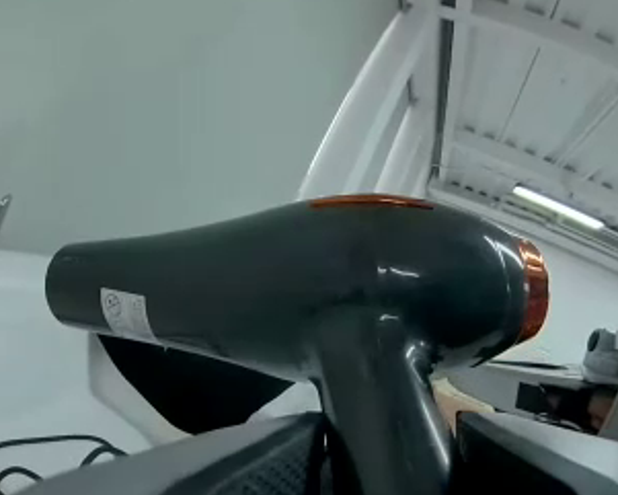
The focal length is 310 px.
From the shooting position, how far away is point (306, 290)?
0.113m

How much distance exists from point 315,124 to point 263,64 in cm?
50.1

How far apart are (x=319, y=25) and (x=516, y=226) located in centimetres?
408.3

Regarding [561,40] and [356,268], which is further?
[561,40]

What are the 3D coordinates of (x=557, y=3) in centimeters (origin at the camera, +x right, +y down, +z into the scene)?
(137.2, -152.8, 120.9)

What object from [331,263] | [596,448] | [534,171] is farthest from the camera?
[534,171]

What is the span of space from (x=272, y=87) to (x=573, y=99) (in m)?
2.395

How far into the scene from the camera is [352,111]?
5.162ft

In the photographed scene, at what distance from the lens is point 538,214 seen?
3687 mm

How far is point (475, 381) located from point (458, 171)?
14.767 feet

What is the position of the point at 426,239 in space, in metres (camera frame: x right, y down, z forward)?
(0.041, -0.003, 0.105)

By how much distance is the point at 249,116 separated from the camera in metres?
1.001

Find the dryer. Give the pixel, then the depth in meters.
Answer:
(294,284), 0.115 meters

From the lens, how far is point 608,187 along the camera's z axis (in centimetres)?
241.3

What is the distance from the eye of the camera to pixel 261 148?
1141 mm

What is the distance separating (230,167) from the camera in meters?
1.030

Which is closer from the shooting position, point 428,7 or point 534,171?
point 428,7

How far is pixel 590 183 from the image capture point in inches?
98.75
